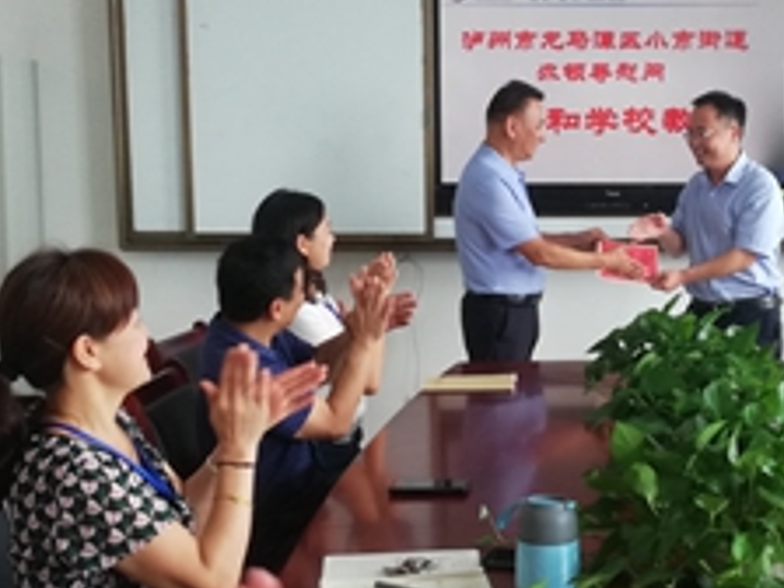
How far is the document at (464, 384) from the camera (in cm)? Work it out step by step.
Edge pixels: (424, 384), (517, 383)
Physical size: about 25.8 cm
Size in the image = sqrt((517 - 424)^2 + (384 - 383)^2) = 93 px
Focal length: about 1460 px
Distance from the camera = focal length * physical size / size in the image = 1460 * 25.8 / 93 = 405.0 cm
